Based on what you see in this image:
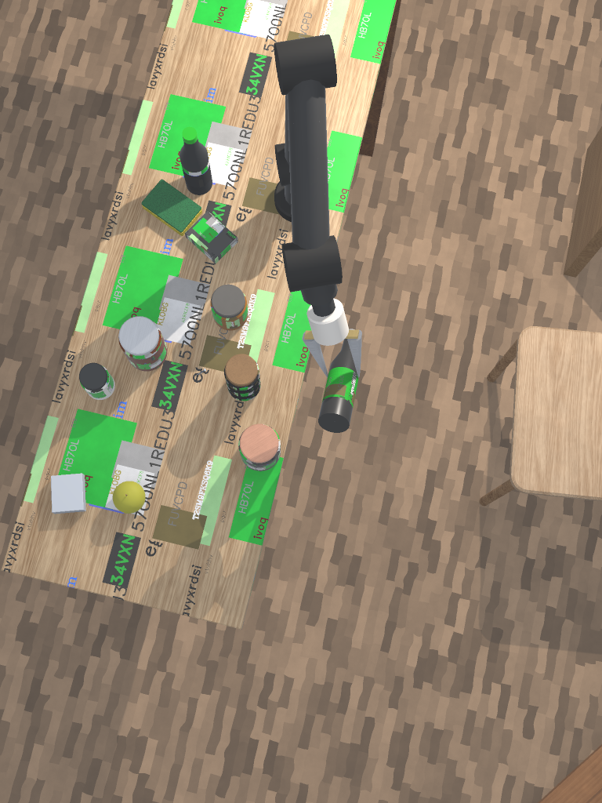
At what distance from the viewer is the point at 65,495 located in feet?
6.733

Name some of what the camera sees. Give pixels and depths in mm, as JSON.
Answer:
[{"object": "jar", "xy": [242, 377], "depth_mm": 1997}]

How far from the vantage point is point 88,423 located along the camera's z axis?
2.114 m

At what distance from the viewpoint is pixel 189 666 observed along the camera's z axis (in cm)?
283.8

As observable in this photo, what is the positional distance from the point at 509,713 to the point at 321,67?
195.3cm

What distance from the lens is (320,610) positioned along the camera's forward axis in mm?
2877

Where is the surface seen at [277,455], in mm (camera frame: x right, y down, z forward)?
(-49, 109, 2019)

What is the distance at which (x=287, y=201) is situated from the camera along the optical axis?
7.194 ft

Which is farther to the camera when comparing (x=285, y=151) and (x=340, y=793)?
(x=340, y=793)

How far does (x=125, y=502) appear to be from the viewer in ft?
6.623

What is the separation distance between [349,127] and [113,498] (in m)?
0.993

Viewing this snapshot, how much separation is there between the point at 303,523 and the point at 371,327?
2.097 ft

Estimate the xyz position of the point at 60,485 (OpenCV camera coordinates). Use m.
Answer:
(-0.498, 0.175, 2.056)

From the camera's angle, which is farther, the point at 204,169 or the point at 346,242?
the point at 346,242

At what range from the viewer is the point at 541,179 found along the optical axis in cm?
318.0

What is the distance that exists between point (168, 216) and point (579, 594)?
163.4cm

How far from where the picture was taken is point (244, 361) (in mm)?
2004

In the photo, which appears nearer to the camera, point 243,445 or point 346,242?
point 243,445
